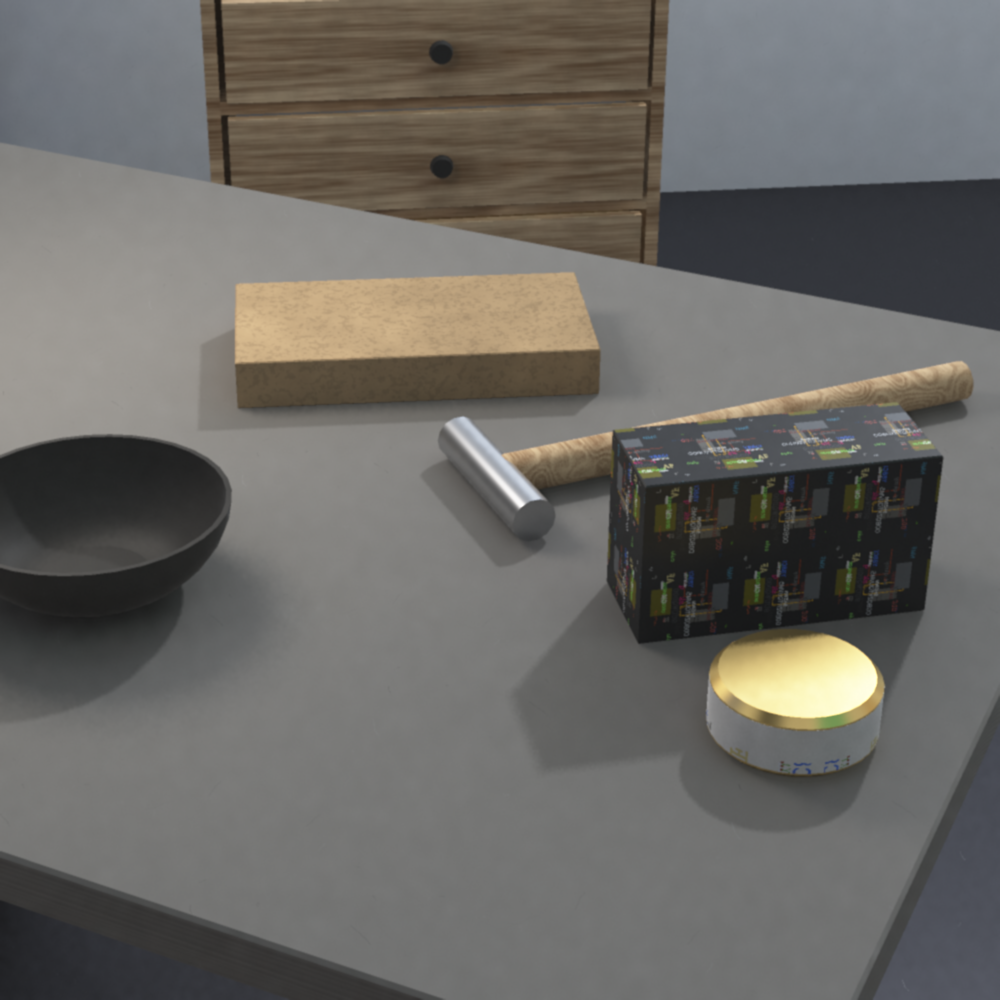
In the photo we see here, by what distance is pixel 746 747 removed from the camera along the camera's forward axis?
1.037 m

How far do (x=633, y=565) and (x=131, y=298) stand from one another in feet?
1.759

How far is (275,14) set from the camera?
2.446m

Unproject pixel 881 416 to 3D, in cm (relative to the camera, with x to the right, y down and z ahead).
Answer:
(20.5, -4.5, 116.0)

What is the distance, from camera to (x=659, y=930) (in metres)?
0.942

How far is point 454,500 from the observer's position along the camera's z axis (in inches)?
50.02

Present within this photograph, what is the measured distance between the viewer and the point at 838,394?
4.401 feet

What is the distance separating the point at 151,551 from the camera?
47.55 inches

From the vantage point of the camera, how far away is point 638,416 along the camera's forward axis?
53.79 inches

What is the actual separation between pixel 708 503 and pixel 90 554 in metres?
0.351

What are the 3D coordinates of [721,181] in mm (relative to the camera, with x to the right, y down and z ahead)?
(391, -562, 3812)

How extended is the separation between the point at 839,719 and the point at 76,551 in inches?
17.51

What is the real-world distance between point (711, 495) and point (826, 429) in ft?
0.283

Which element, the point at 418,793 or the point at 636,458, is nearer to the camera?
the point at 418,793

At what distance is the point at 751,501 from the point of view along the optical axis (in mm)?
1110

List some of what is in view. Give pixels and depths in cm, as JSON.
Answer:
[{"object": "bowl", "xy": [105, 522], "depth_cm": 122.6}, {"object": "box", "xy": [771, 521], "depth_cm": 111.8}]

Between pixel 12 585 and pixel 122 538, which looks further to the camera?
pixel 122 538

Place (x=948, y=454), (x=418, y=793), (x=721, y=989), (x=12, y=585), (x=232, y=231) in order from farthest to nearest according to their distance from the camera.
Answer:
(x=232, y=231)
(x=948, y=454)
(x=12, y=585)
(x=418, y=793)
(x=721, y=989)
